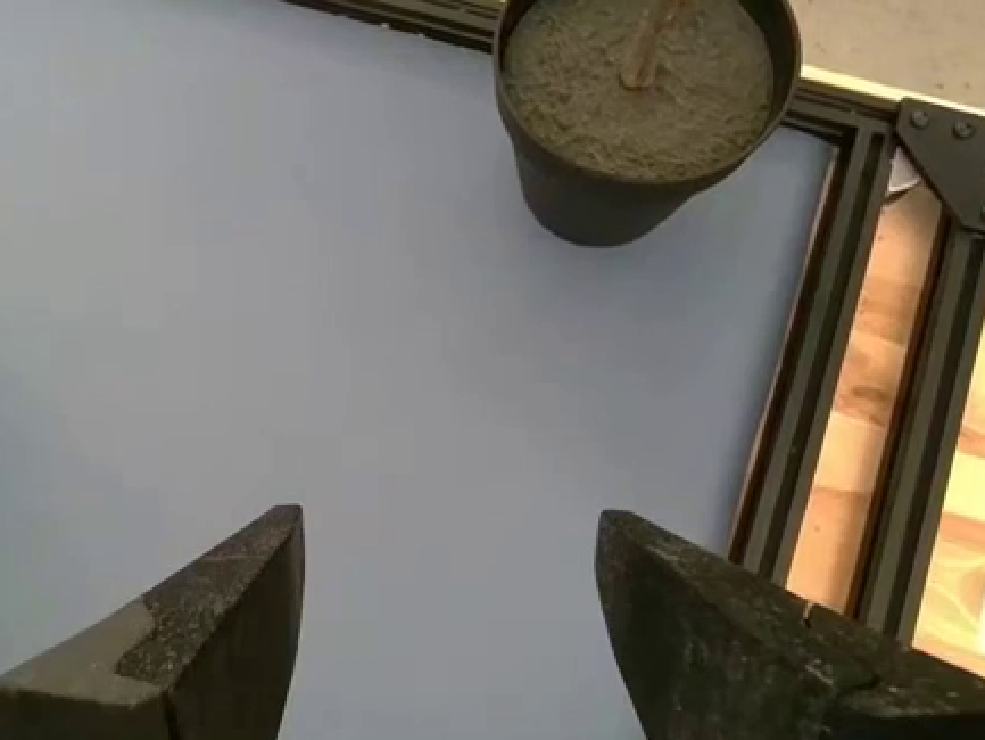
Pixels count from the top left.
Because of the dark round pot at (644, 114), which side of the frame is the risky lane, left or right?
right
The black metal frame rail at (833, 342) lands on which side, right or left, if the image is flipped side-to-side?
left
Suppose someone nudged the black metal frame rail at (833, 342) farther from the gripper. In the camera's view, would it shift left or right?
right
